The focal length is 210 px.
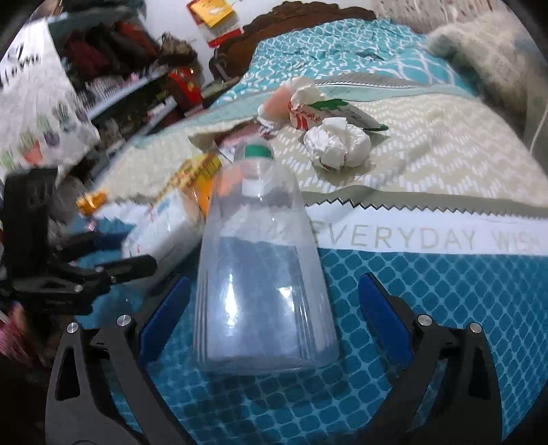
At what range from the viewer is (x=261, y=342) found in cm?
7.9

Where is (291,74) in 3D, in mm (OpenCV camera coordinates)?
(75, -617, 738)

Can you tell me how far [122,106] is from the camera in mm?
1172

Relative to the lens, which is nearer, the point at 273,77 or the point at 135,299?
the point at 135,299

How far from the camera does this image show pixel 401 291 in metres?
0.109

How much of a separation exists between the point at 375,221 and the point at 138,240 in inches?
7.96

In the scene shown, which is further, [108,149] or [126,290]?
[108,149]

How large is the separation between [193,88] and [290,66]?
1.273 meters

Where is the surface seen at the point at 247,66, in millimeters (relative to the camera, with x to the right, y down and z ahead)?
(-267, -1538, 1689)

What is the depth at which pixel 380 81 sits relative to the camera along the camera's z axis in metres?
0.355

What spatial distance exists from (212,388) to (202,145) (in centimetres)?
35.8

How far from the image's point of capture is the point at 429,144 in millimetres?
184

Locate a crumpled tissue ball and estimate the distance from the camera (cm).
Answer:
(337, 145), 17.8 cm

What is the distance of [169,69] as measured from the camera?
4.811 ft

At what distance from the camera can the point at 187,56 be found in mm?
1459

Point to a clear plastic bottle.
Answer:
[264,283]

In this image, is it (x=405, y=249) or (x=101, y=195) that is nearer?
(x=405, y=249)

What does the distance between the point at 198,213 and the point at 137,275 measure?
0.075 metres

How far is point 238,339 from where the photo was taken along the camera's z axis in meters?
0.080
